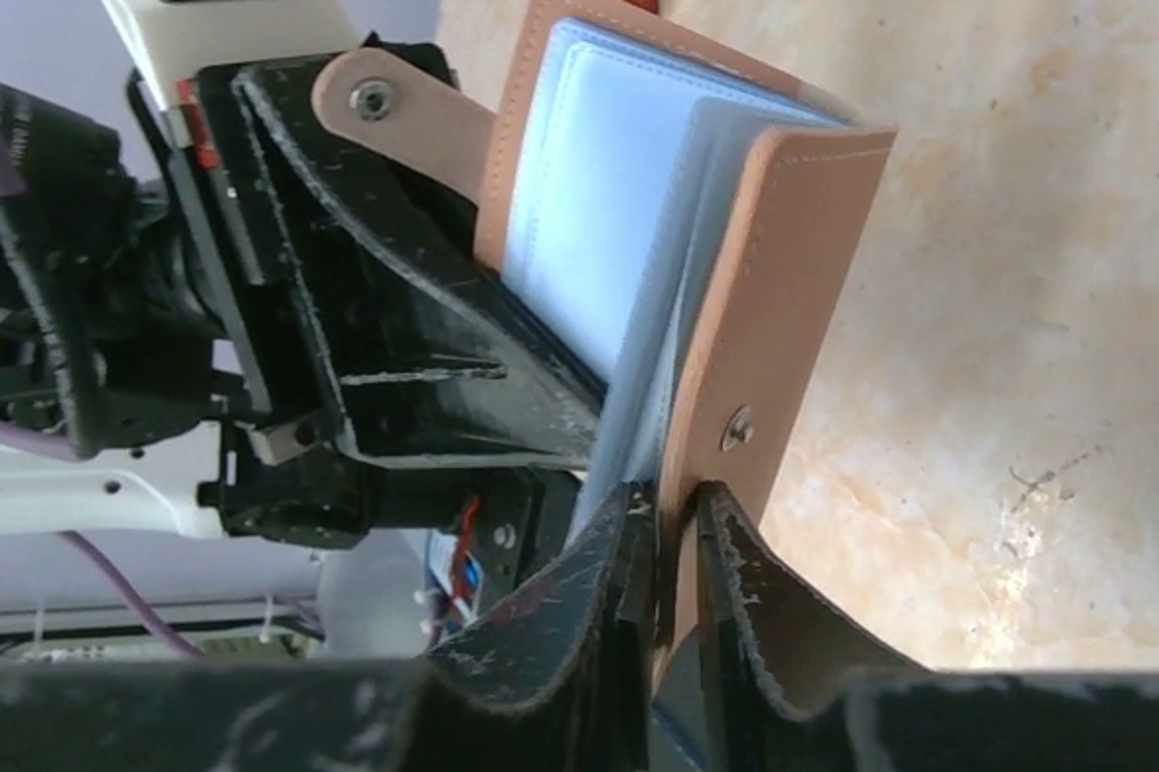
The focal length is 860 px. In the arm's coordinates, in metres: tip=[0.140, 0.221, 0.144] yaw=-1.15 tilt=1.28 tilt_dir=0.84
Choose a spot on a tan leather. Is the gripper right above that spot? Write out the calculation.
Tan leather: pixel (431, 133)
Where the gripper would land: (1087, 514)
Offset right in the picture ≈ -0.064 m
Offset up in the picture ≈ 0.087 m
Picture right, in the arm's axes = (cos(yaw), sin(yaw)) = (cos(-1.15), sin(-1.15)) = (0.408, -0.913)
Picture up, in the arm's axes = (-sin(yaw), cos(yaw)) = (0.913, 0.408)
Move = offset right * picture right + offset up * picture up = -0.064 * (0.408, -0.913) + 0.087 * (0.913, 0.408) = (0.053, 0.094) m
New position = tip + move = (0.140, 0.221) + (0.053, 0.094) = (0.193, 0.315) m
Length of the move = sqrt(0.053^2 + 0.094^2) = 0.108 m
Lined up (within 0.02 m)? 0.108 >= 0.02, so no
